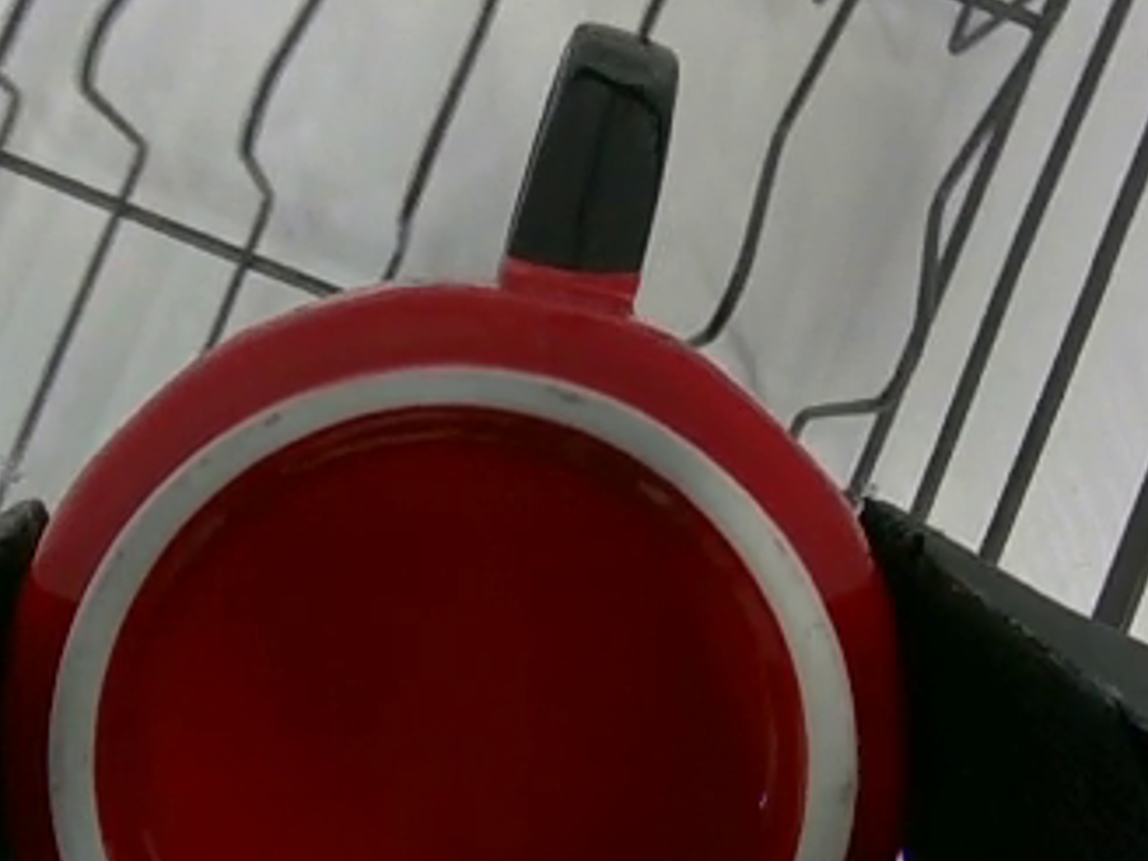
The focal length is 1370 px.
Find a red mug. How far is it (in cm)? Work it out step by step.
Position in the image: (456, 726)
Edges: (10, 831), (843, 501)
Size in the image = sqrt((843 - 10)**2 + (831 - 501)**2) = 896 px
True size ~ 7.7 cm
Distance = focal length * true size / size in the image = 1370 * 7.7 / 896 = 11.8 cm
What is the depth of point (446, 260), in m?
0.313
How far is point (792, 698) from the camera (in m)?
0.113
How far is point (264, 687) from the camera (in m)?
0.118
